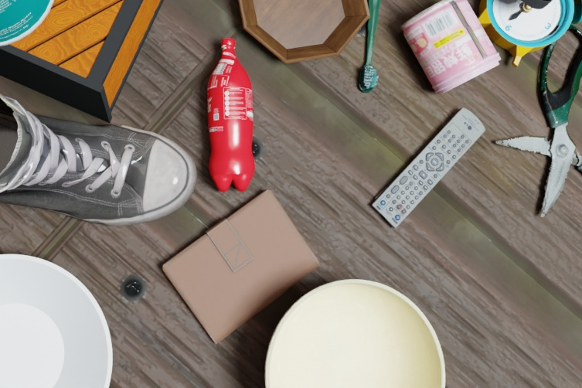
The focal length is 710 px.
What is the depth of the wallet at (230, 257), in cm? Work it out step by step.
Edges: (188, 307), (295, 225)
True size across the line of sight ≈ 12.2 cm
Size in the image = √((295 - 188)² + (307 - 225)²) = 135 px
Depth = focal length × true size / size in the image = 710 × 12.2 / 135 = 64.2 cm
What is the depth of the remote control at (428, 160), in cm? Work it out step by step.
Edges: (476, 116), (382, 217)
True size across the line of sight ≈ 13.1 cm
Size in the image = √((476 - 382)² + (217 - 116)²) = 138 px
Depth = focal length × true size / size in the image = 710 × 13.1 / 138 = 67.4 cm
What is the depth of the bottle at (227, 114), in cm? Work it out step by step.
Edges: (230, 37), (235, 189)
True size across the line of sight ≈ 13.9 cm
Size in the image = √((235 - 230)² + (189 - 37)²) = 152 px
Depth = focal length × true size / size in the image = 710 × 13.9 / 152 = 64.9 cm
